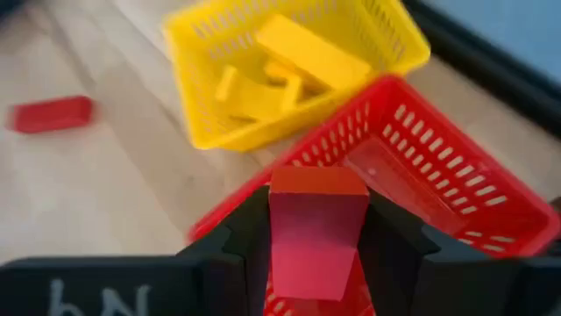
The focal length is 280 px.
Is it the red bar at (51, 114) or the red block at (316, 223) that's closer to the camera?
The red block, I think.
